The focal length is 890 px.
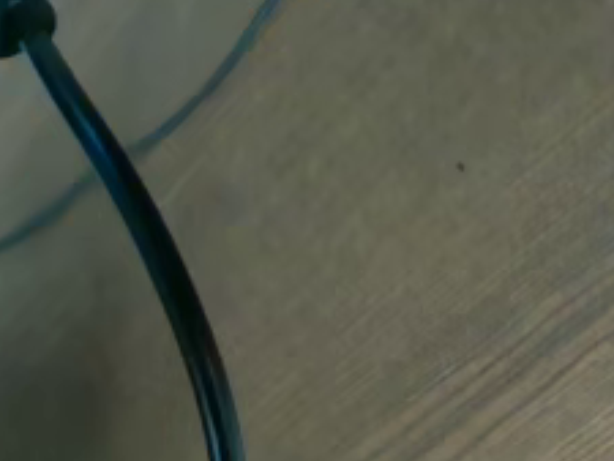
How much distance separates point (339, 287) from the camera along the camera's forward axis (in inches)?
14.95

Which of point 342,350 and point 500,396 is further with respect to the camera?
point 342,350

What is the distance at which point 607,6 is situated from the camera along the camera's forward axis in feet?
1.120

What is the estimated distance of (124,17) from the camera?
458 millimetres

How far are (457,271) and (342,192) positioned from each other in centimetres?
6.2

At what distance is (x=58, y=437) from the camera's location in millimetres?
446

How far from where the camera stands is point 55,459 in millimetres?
445

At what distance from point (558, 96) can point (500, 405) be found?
0.392ft

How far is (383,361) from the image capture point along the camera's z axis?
367 millimetres

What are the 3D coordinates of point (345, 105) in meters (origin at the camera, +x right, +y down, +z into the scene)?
(0.016, -0.055, 0.390)

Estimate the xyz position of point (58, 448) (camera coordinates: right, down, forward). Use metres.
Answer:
(-0.128, 0.112, 0.445)

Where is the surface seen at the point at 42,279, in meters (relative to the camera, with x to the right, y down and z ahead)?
(-0.142, 0.026, 0.464)

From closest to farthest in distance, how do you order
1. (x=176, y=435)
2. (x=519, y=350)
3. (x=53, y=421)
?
(x=519, y=350)
(x=176, y=435)
(x=53, y=421)

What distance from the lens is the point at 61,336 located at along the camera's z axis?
0.453m

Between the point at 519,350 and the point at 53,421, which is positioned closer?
the point at 519,350

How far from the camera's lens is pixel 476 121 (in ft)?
1.182

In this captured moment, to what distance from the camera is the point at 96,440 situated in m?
0.434

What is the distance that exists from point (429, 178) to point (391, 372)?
80 millimetres

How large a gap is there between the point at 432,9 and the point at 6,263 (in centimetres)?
26.5

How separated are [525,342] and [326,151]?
0.118 m

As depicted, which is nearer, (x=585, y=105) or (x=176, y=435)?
(x=585, y=105)

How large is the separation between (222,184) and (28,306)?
136 mm

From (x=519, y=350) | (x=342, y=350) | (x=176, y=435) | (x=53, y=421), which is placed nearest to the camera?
(x=519, y=350)
